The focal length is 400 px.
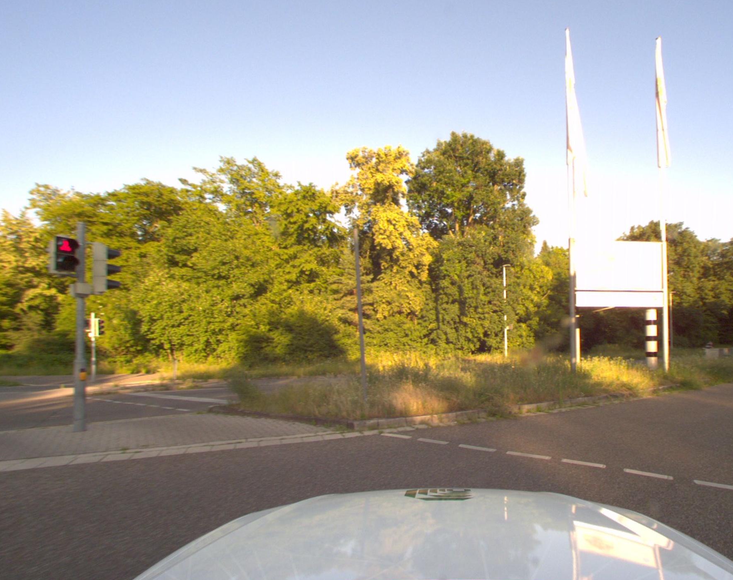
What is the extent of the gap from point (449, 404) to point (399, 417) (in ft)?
4.00

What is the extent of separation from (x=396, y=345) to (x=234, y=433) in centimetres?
2690

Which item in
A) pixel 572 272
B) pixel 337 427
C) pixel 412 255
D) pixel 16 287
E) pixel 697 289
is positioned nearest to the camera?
pixel 337 427

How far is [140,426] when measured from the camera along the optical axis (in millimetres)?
7819

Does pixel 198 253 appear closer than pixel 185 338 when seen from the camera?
No

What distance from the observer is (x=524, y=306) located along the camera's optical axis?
135ft

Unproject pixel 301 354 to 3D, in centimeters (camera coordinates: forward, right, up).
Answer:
(2928, -435, -457)

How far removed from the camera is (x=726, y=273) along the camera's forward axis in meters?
60.8

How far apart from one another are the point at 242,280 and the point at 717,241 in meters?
83.1

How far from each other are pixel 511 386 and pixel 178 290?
1020 inches

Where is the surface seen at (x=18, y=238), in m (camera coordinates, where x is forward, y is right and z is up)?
(45.11, -32.30, 4.41)

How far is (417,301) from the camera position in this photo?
33.7 metres

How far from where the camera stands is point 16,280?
41550mm

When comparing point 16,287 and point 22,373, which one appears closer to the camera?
point 22,373

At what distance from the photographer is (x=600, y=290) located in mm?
12498

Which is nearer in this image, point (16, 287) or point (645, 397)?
point (645, 397)

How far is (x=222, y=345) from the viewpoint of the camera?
28.9 metres

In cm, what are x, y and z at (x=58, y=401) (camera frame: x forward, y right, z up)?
(1328, -889, -331)

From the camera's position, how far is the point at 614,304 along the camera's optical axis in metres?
11.8

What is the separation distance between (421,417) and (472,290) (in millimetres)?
28551

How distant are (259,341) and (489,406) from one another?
24.0m

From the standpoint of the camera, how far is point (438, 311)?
1318 inches

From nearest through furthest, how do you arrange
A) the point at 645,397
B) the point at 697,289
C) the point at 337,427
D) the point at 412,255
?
the point at 337,427 < the point at 645,397 < the point at 412,255 < the point at 697,289
